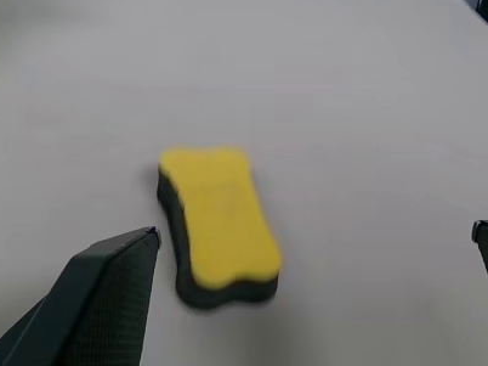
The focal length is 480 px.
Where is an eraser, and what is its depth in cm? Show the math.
Location: (219, 221)
Opposite edges: (171, 235), (265, 216)
Size in the image = √((265 − 171)² + (235 − 216)²) = 96 px
Physical size ≈ 3.5 cm
Distance from the camera = focal length × physical size / size in the image = 480 × 3.5 / 96 = 17.5 cm
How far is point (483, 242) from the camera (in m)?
0.103
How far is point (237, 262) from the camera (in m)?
0.164
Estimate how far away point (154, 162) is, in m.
0.212
